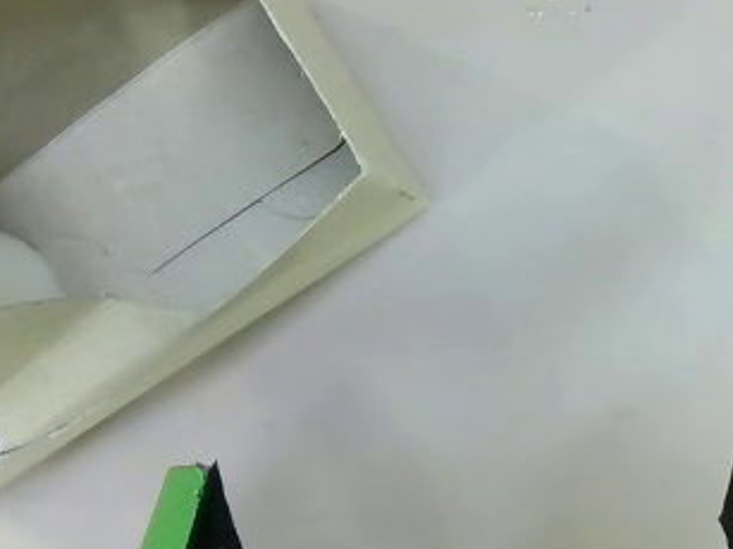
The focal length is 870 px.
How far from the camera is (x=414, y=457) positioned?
243 millimetres

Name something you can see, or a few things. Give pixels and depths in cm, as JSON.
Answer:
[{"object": "carrier", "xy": [27, 48], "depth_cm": 21.0}]

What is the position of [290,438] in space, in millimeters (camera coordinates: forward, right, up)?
(251, -23, -48)

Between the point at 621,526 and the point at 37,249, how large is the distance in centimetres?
20.0

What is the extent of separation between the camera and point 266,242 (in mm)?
253

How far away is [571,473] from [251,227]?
116 mm

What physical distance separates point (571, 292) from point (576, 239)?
0.58 inches

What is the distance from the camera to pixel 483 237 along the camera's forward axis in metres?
0.240

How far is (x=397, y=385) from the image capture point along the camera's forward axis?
9.61 inches

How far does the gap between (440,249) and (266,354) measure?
0.196 feet

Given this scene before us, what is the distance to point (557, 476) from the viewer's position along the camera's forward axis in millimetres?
234

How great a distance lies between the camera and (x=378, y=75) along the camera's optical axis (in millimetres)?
248

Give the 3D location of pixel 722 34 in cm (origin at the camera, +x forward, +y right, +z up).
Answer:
(22.6, 10.1, 6.9)

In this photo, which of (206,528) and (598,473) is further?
(598,473)

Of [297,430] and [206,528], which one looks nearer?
[206,528]

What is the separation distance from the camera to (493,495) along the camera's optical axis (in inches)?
9.35

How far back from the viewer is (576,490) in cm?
23.2

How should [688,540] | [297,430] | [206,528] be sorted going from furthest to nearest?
[297,430], [688,540], [206,528]
